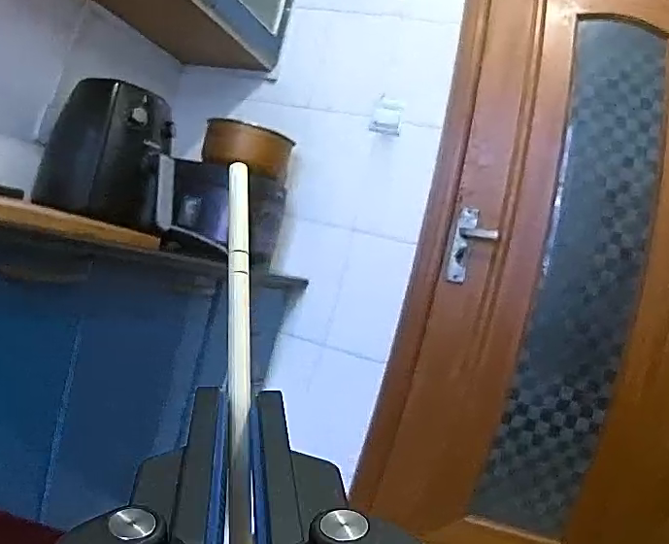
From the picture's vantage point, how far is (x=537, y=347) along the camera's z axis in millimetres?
1349

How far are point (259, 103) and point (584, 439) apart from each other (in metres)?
1.203

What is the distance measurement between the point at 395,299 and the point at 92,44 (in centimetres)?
96.0

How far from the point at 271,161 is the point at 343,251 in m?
0.286

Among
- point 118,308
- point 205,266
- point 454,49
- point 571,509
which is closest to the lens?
point 118,308

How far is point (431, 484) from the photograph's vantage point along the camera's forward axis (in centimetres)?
138.5

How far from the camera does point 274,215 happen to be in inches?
55.36

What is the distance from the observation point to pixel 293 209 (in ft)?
5.046

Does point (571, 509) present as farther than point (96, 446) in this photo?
Yes

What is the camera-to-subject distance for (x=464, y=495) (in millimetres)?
1363

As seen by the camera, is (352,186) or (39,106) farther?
(352,186)

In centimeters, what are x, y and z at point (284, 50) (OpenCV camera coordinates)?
(-12.6, -61.2, 157.6)

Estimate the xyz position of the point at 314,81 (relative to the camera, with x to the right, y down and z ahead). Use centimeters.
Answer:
(-4.6, -50.7, 154.6)

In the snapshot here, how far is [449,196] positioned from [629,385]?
631 millimetres

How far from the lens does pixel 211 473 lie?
0.307 ft

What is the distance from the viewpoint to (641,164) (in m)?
1.304

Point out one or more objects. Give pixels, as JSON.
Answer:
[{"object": "chopstick", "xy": [239, 323]}]

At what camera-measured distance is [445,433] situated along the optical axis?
1388mm
